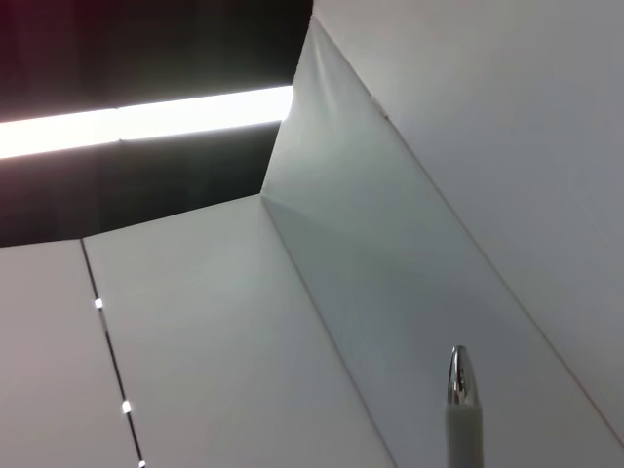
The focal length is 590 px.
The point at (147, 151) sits 365.1cm from the camera.
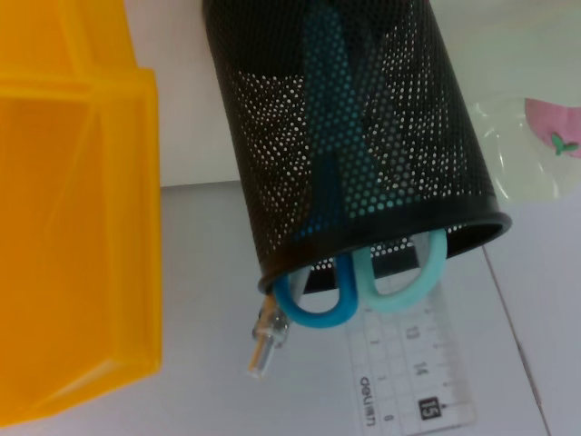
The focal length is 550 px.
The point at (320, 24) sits 16.2cm from the camera.
